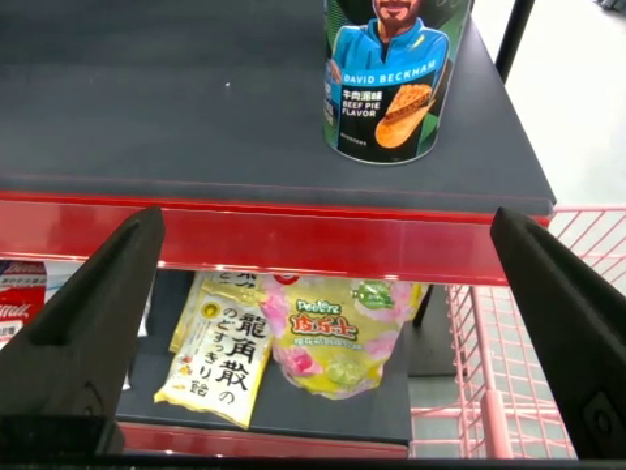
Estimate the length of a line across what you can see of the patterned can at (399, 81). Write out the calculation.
True span ≈ 6.0 cm
Endpoints: (325, 81), (448, 82)
Span in the image = √((448 - 325)² + (82 - 81)²) = 123 px
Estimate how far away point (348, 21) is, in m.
0.189
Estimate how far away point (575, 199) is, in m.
1.562
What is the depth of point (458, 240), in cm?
22.1
